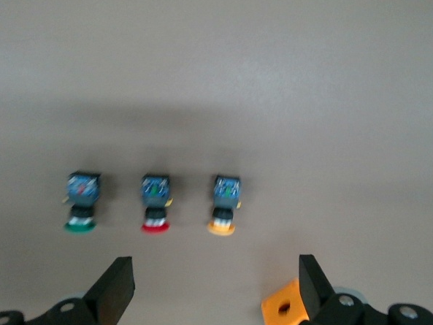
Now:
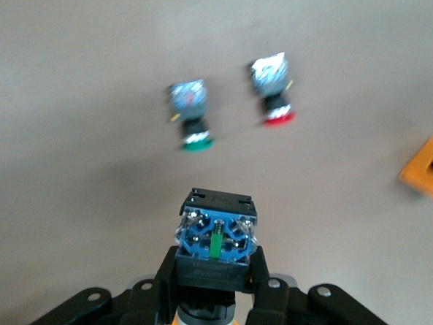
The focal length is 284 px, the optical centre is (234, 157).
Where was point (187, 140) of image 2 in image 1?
[69, 221]
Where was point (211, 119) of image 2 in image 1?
[101, 208]
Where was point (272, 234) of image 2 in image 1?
[131, 321]
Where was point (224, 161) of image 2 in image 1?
[104, 243]
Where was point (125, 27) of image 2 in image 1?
[53, 119]
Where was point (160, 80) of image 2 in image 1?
[69, 165]
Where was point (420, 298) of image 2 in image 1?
out of view
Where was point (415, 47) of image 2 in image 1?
[290, 203]
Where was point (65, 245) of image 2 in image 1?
out of view
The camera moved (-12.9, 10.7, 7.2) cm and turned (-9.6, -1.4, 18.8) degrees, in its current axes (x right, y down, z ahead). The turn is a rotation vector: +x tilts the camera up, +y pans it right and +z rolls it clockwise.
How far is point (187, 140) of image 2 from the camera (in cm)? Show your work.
Same point in image 1: (69, 221)
Lens distortion: small
With the camera's turn undone = (69, 221) rotated by (9.6, 1.4, -18.8) degrees = (104, 218)
Shift in x = 104 − 187 = -83 px
Pixels from centre = 104 − 234 = -130 px
Depth = (focal length × move right − pixels from centre × move ahead) ÷ shift = (284 × (-12.9) − (-130) × 7.2) ÷ (-83) = (-3663.6 − (-936)) ÷ (-83) = -2727.6 ÷ (-83) = 32.9 cm
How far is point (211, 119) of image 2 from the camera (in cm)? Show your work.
Same point in image 1: (101, 208)
Lens distortion: small
With the camera's turn undone = (101, 208) rotated by (9.6, 1.4, -18.8) degrees = (128, 198)
Shift in x = 128 − 211 = -83 px
Pixels from centre = 128 − 234 = -106 px
Depth = (focal length × move right − pixels from centre × move ahead) ÷ shift = (284 × (-12.9) − (-106) × 7.2) ÷ (-83) = (-3663.6 − (-763.2)) ÷ (-83) = -2900.4 ÷ (-83) = 34.9 cm
